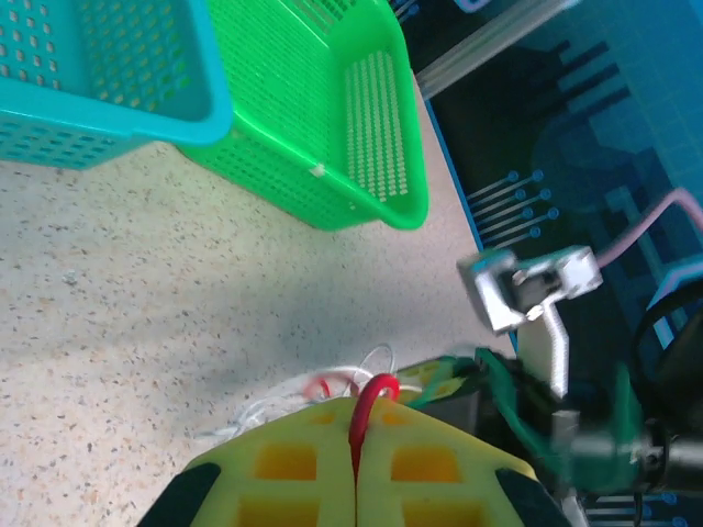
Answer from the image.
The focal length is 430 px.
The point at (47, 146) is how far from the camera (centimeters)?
It's 22.4 cm away.
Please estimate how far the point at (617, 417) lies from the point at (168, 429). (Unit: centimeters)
Roughly 25.0 cm in a straight line.
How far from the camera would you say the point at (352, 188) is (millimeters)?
Somewhere near 325 mm.
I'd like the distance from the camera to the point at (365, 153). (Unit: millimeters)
It's roughly 487 mm from the lens.
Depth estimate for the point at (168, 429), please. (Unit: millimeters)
Maybe 258 mm.
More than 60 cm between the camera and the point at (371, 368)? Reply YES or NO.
NO
